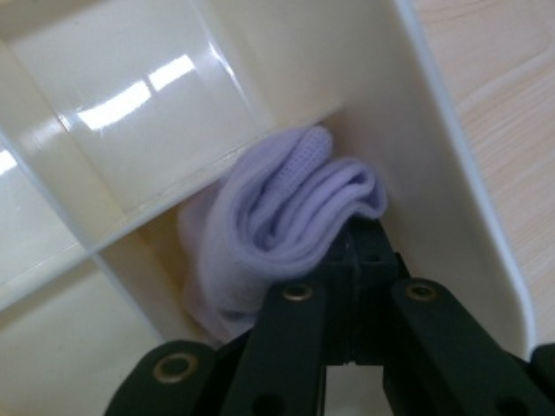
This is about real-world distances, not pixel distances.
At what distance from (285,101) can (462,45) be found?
0.080 metres

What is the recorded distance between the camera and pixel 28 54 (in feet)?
0.344

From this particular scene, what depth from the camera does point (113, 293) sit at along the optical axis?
11.6 centimetres

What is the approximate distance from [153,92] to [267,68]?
1.37 inches

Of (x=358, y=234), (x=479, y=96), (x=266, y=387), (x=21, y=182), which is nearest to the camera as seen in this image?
(x=266, y=387)

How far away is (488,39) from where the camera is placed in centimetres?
14.6

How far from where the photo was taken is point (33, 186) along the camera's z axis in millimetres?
108

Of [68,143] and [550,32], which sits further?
[550,32]

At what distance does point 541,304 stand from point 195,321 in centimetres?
16.4

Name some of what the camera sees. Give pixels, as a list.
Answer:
- pale lilac sock [281,226]

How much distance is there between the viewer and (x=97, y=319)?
11.6 cm

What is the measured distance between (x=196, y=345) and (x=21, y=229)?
0.075m

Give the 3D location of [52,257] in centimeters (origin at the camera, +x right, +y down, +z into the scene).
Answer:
(-6.4, 1.4, 11.1)

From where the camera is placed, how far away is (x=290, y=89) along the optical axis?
0.362 ft

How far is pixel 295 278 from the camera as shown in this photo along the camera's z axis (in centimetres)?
7.8

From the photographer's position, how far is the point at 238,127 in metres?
0.122

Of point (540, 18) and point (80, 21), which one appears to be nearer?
point (80, 21)

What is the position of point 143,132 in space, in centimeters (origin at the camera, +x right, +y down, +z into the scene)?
(-4.0, -2.2, 11.4)
